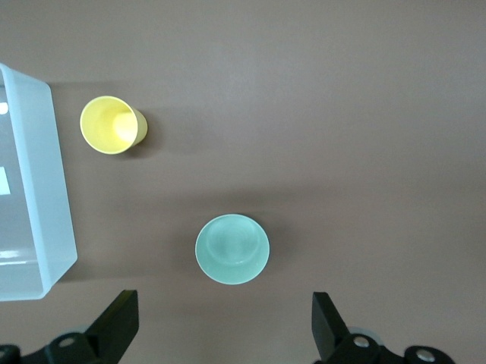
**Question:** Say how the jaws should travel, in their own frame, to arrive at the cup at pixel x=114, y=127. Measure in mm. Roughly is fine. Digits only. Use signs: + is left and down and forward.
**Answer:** (198, -128, 313)

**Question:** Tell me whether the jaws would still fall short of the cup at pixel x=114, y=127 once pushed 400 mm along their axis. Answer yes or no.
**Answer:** No

